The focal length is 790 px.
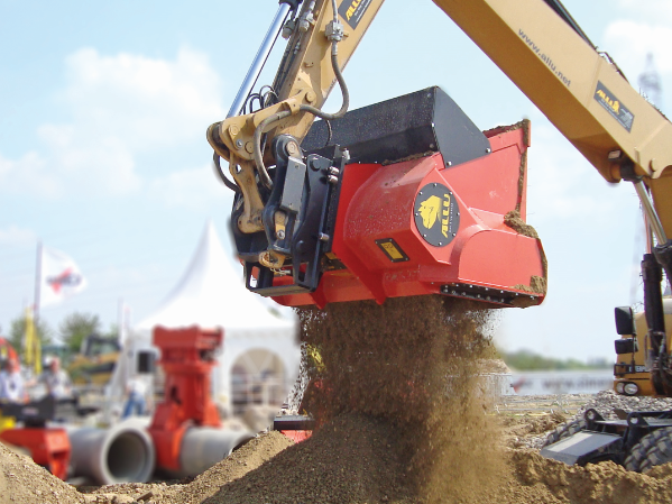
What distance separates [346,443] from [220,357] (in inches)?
696

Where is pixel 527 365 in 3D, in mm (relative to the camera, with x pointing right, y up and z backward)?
(12854, -7660, -53965)

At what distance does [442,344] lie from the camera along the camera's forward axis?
4.51 m

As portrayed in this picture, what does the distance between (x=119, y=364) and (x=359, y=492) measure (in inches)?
850

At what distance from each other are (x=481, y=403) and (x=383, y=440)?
0.63 metres

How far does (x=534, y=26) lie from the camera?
5697 millimetres

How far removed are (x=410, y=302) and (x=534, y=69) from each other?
2238 mm

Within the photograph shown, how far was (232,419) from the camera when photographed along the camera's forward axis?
1940 cm

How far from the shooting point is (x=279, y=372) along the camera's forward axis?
23.5 m

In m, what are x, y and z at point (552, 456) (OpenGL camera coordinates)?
(1.45, -1.37, -5.36)

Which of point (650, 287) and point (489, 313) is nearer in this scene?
point (489, 313)

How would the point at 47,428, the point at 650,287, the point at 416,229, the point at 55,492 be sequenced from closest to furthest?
the point at 416,229, the point at 55,492, the point at 650,287, the point at 47,428

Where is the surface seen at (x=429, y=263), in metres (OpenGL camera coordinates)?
(0.49, -0.06, -4.22)

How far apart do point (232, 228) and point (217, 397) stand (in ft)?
58.5

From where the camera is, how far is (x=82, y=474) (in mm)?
10824

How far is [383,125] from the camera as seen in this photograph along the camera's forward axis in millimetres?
4857

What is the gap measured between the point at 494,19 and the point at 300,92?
1778 mm

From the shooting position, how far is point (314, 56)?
4.64 m

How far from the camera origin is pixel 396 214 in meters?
4.19

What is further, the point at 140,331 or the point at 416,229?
the point at 140,331

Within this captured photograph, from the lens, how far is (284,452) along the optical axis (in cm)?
497

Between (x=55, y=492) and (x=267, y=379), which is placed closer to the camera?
(x=55, y=492)

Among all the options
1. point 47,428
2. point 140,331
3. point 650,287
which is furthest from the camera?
point 140,331
